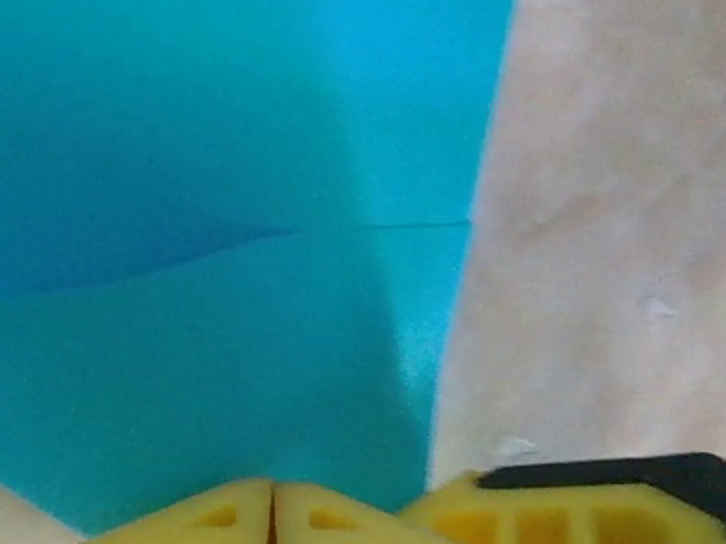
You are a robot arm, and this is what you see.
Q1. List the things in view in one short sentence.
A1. A blue-green sheet with a crease or slit lies on a pale, blotchy surface, with yellow gripper fingers and a black part at the bottom edge.

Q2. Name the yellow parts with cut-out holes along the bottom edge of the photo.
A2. gripper fingers

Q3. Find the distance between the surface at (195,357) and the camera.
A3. 8.9cm

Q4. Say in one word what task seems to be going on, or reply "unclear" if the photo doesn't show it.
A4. unclear

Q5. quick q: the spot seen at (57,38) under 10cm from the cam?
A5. Yes

